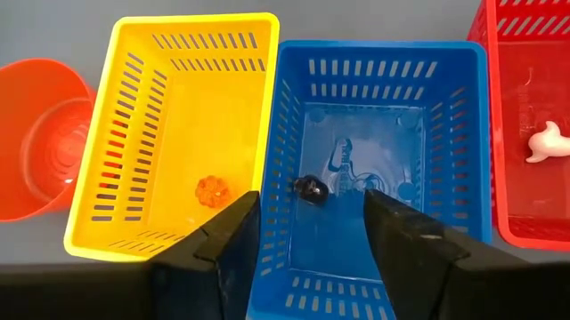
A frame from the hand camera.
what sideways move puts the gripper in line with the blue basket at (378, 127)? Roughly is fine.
Right: 6 cm
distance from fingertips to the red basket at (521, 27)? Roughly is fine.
Roughly 20 cm
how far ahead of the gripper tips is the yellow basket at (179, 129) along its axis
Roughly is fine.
Roughly 13 cm
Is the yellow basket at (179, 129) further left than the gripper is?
Yes
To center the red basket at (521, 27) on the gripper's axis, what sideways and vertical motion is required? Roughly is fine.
Right: 15 cm and up: 7 cm
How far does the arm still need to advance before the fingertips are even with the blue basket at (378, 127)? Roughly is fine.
Roughly 11 cm
